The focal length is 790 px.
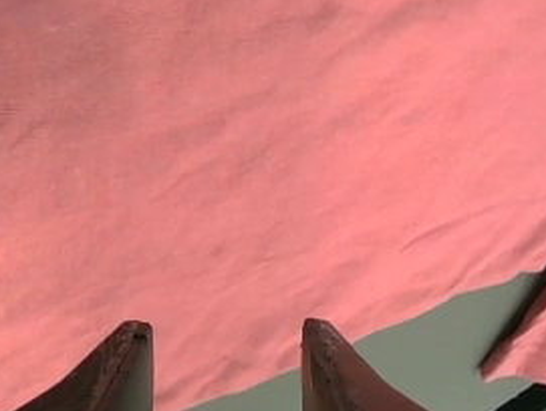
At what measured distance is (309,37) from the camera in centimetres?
21.9

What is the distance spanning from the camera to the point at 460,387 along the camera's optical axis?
418 millimetres

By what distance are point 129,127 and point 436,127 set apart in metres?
0.122

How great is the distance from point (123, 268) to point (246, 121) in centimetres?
5.4

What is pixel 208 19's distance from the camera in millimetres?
195

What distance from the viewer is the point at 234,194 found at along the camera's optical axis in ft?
0.763

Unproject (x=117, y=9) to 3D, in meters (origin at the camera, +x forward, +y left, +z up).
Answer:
(0.178, 0.035, 0.044)

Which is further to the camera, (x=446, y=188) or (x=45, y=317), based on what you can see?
(x=446, y=188)

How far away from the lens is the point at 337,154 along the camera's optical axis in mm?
252

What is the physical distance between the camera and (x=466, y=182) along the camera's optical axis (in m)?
0.310

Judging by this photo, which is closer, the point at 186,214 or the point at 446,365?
the point at 186,214

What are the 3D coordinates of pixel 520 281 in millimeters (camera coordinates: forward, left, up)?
(391, -120, -37)

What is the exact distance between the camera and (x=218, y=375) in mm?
272

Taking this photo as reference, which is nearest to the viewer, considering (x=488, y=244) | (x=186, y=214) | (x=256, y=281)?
(x=186, y=214)

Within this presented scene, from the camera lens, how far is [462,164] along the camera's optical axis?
30.0 cm

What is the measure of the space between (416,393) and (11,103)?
0.277 m

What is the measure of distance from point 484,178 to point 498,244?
49 millimetres

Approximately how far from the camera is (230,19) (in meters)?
0.199

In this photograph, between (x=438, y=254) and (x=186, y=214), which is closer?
(x=186, y=214)

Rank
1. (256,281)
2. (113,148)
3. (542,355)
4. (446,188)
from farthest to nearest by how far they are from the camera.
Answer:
(542,355) → (446,188) → (256,281) → (113,148)

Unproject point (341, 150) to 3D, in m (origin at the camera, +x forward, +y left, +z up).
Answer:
(0.252, -0.021, 0.017)

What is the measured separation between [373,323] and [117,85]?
17.2 cm

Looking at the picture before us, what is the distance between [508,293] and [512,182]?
0.081 m
